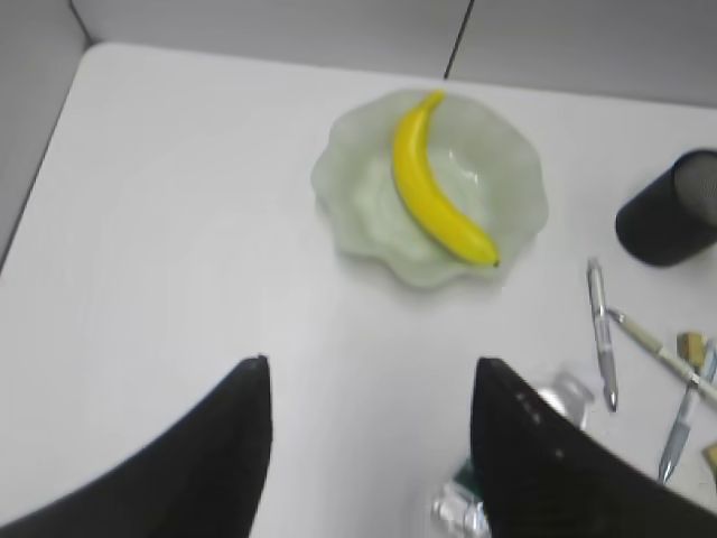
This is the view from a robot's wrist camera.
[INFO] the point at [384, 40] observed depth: 57.1 cm
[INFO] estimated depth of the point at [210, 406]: 9.5 cm
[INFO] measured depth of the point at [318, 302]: 50.5 cm
